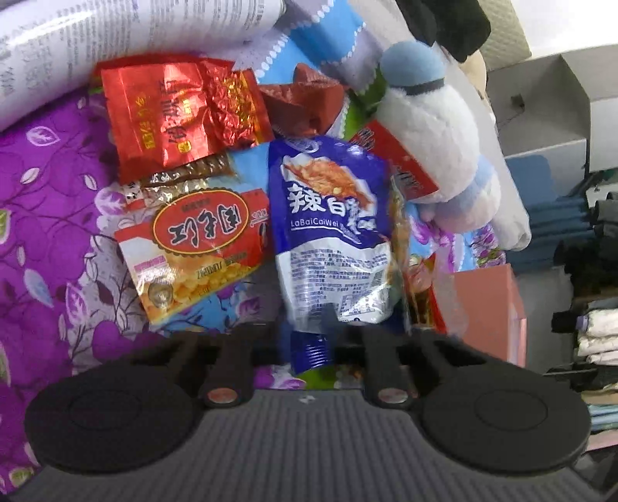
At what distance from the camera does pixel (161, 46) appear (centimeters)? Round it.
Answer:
11 cm.
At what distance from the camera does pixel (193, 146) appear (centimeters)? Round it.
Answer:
13 cm.
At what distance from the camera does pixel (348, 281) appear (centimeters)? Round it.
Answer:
17 cm.
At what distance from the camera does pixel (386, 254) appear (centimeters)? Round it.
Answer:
19 cm.
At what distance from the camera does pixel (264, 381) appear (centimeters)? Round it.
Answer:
17 cm.
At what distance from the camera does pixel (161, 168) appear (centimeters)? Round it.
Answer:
12 cm.
